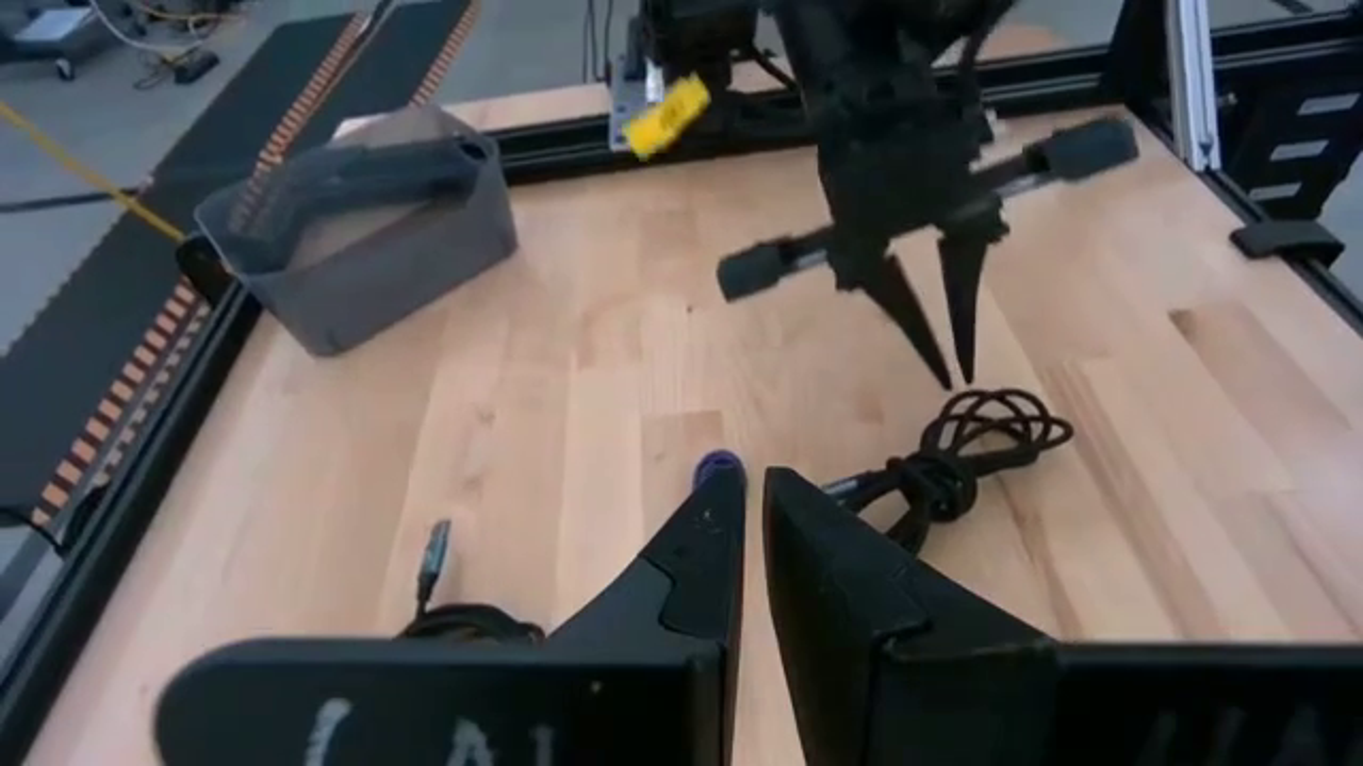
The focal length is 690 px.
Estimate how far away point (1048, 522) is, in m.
0.342
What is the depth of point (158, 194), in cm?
241.7
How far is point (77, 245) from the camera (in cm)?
226.4
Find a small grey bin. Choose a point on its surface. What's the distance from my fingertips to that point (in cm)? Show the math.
Where the fingertips would meet: pixel (751, 509), depth ≈ 11.0 cm
Small grey bin: pixel (333, 269), depth ≈ 45.2 cm
Ahead = object depth - fingertip depth = 45.2 - 11.0 = 34.2 cm
Right of the fingertips ≈ -24.3 cm
Down from the fingertips ≈ -9.8 cm
Straight-line distance = √(ahead² + right² + down²) = √(34.2² + (-24.3)² + (-9.8)²) = 43.1 cm
